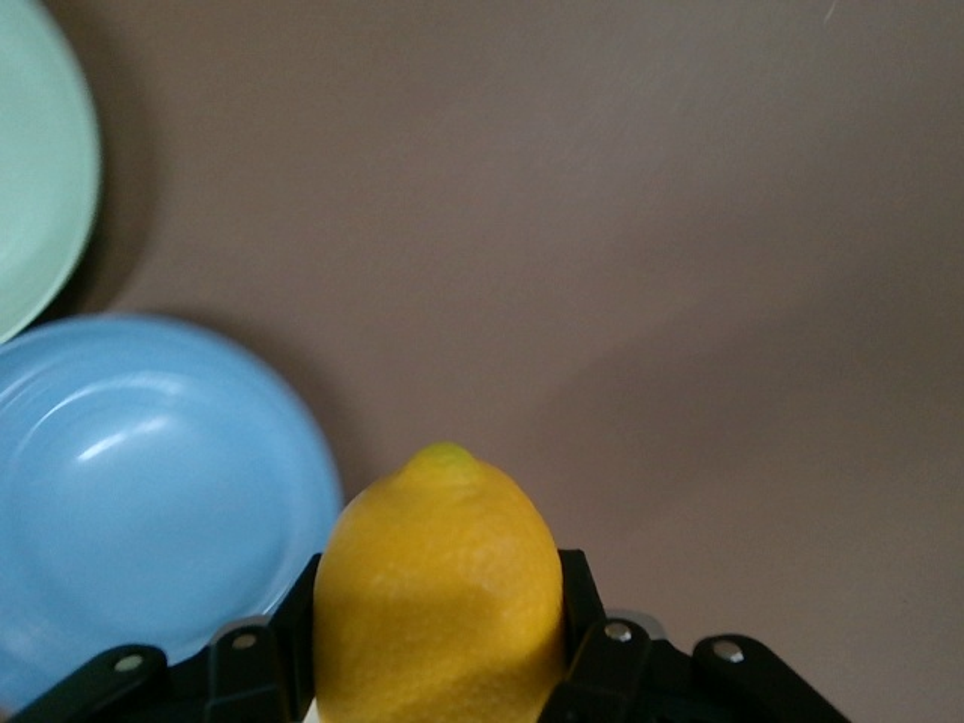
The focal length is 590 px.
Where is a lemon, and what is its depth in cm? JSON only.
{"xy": [440, 579], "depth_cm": 11.5}
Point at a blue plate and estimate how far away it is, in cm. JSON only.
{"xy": [172, 493], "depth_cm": 28.0}
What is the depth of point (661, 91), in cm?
29.5
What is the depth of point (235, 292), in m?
0.28
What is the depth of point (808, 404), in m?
0.32
